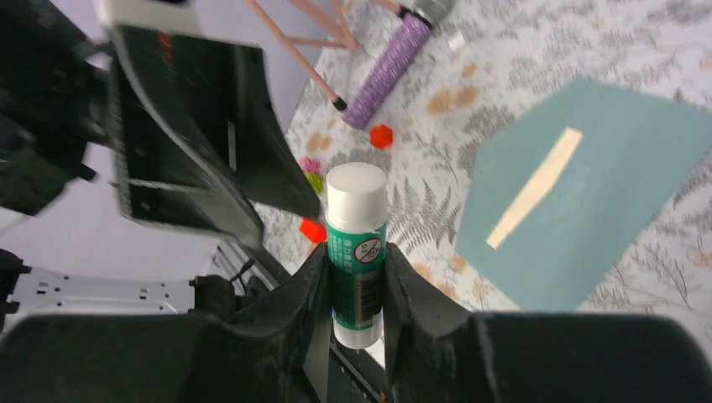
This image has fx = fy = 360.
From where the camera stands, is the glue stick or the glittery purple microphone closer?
the glue stick
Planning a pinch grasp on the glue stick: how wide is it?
roughly 18 millimeters
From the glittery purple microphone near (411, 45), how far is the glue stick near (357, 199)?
roughly 489 millimeters
